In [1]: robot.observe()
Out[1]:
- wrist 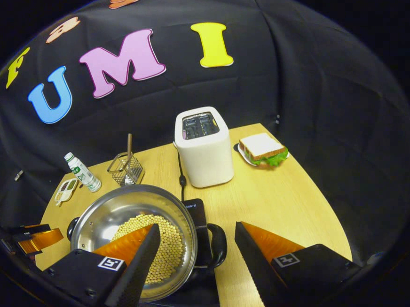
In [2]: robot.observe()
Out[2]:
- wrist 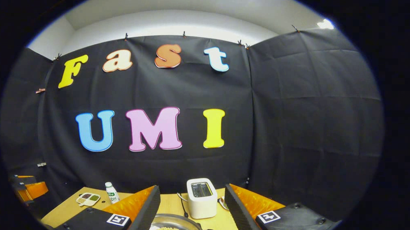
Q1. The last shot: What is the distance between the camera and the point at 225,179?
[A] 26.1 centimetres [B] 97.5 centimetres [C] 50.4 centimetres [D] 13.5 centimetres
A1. B

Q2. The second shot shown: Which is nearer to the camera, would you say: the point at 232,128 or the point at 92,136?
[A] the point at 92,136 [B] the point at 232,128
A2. A

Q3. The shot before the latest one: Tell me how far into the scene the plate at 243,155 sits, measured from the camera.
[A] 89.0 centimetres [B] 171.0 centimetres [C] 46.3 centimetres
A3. C

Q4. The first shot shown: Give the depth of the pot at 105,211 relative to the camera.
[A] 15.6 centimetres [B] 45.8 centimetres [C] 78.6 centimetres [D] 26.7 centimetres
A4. D

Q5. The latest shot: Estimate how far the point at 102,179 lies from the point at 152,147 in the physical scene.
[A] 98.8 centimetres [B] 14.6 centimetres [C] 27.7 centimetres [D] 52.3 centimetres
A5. D

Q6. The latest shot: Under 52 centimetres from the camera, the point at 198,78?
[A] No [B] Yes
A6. A

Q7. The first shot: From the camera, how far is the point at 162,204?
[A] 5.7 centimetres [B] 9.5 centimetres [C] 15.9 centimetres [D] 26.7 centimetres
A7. D

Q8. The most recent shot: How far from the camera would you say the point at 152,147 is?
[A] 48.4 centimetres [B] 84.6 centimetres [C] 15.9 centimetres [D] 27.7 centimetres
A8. B

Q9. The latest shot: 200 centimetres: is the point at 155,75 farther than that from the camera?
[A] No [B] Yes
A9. A

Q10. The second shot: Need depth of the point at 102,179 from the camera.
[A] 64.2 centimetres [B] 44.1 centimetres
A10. A

